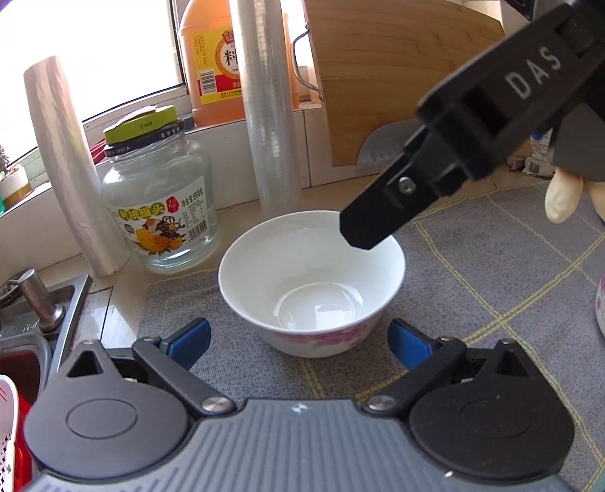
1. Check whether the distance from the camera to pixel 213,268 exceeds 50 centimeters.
No
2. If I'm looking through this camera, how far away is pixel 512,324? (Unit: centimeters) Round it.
Approximately 17 centimeters
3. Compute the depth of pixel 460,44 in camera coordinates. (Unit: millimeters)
Approximately 269 millimeters
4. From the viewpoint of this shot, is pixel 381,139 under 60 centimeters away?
Yes
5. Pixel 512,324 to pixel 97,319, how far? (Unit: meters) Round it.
Approximately 0.36 meters
